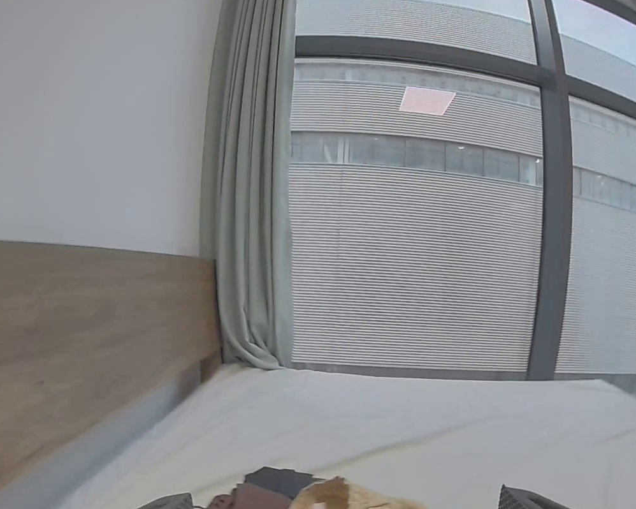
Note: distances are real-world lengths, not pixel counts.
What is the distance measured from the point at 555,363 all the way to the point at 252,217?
63.50 inches

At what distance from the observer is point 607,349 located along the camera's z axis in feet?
4.457

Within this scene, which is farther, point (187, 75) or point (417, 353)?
point (417, 353)

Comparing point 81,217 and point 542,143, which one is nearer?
point 81,217

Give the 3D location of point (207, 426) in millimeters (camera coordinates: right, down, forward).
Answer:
(-316, 462, 811)

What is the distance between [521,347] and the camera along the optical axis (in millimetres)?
1508

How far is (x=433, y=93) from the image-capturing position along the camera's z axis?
5.312 feet

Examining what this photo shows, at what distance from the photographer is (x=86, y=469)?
54.7 centimetres

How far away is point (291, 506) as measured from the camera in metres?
0.443

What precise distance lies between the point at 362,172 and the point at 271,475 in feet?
4.486

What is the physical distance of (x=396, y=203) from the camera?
157.8 centimetres

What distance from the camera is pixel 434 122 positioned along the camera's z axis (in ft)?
5.265

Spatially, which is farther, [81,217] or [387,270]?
[387,270]

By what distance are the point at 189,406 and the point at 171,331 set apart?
248 mm

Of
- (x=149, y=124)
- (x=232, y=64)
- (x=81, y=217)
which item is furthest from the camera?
(x=232, y=64)

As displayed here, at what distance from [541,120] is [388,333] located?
1.463 meters

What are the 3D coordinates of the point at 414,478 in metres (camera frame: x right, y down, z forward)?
(0.212, 0.485, 0.597)

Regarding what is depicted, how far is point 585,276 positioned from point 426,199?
0.936 metres

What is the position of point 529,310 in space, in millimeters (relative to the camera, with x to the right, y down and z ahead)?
(1111, 254, 1522)

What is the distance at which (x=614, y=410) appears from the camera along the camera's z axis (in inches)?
35.82

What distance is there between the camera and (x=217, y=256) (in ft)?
4.532

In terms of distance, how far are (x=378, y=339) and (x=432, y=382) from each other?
1.111 feet

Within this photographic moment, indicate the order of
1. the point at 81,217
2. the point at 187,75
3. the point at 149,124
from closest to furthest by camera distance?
the point at 81,217, the point at 149,124, the point at 187,75
